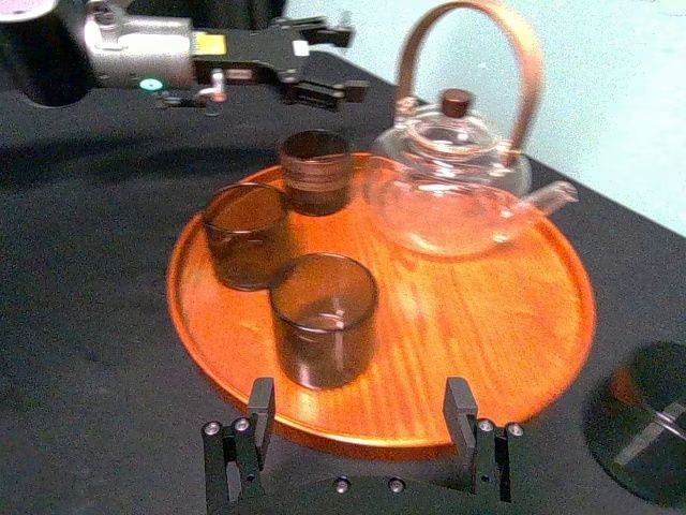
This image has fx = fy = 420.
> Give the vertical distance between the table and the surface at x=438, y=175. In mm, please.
Approximately 74 mm.
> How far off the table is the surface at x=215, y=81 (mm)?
Approximately 118 mm.
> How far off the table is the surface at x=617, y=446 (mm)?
Approximately 18 mm.
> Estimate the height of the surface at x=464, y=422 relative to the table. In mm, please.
Approximately 103 mm.
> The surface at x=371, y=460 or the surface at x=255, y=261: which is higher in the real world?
The surface at x=255, y=261.
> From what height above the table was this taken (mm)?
Approximately 239 mm.
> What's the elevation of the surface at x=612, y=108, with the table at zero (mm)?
Approximately 80 mm.
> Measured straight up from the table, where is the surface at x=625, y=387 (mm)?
Approximately 51 mm.
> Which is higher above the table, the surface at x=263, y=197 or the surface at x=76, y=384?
The surface at x=263, y=197.
